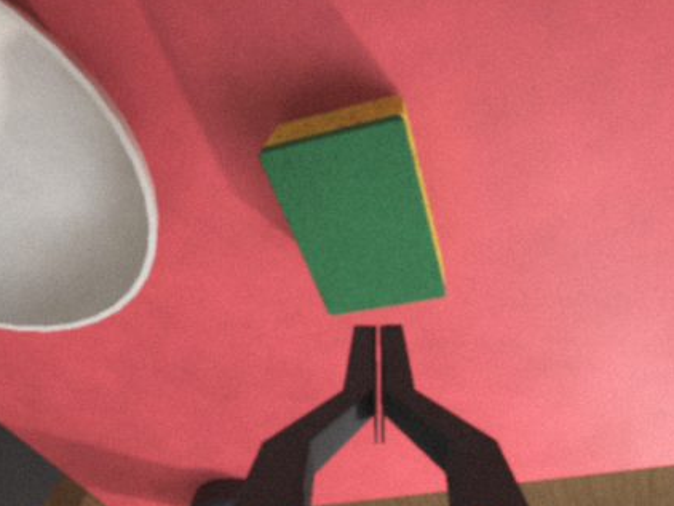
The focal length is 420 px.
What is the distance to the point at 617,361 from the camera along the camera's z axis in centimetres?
25.8

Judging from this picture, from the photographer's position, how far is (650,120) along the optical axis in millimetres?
169

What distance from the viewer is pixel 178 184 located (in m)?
0.221

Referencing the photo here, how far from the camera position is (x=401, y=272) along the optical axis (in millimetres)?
195

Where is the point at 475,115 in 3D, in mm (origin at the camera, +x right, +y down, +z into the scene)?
(62, -62, 178)

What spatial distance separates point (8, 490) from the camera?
0.533 meters

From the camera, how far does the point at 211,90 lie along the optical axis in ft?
0.618

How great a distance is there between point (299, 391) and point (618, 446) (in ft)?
0.779

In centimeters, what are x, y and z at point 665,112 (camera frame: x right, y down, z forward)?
(14.2, -6.1, 16.6)

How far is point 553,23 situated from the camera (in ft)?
0.499

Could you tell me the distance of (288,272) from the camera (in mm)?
247
